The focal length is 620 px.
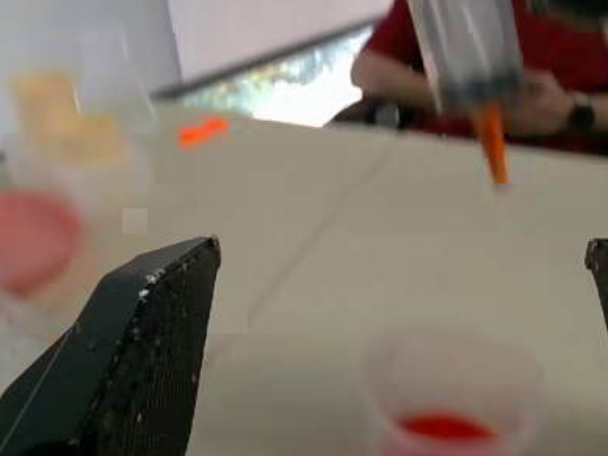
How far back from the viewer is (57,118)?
538mm

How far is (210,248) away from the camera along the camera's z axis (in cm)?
9.8

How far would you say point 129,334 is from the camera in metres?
0.07

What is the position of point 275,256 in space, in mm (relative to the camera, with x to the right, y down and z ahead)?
(-23, 22, 498)

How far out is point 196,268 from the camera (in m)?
0.09

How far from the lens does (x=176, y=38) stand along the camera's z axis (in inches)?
39.00

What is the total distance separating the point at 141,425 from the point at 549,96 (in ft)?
2.97

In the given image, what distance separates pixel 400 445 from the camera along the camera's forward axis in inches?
10.47

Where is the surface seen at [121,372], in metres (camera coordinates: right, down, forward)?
(-0.019, 0.015, 0.066)

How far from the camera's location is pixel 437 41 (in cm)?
20.7

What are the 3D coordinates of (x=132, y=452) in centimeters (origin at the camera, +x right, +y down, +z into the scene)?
(-1.8, 2.4, 6.8)

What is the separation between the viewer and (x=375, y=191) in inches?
23.50

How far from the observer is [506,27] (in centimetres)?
20.2
